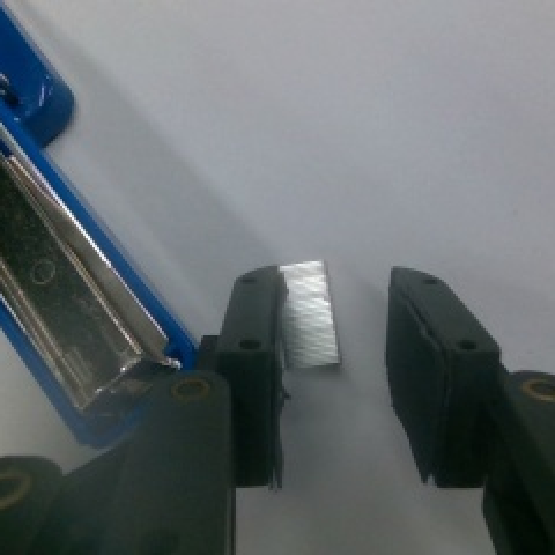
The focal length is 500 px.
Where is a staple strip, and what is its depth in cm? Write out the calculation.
Position in the image: (313, 313)
Endpoints: (303, 262), (313, 365)
Apparent size = √((313 − 303)² + (365 − 262)²) = 103 px
Real size ≈ 2.5 cm
Distance = focal length × real size ÷ apparent size = 500 × 2.5 ÷ 103 = 12.1 cm
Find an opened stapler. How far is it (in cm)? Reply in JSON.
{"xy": [21, 250], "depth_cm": 9.2}
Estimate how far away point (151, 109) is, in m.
0.137
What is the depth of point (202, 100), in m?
0.137
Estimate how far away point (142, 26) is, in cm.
14.3
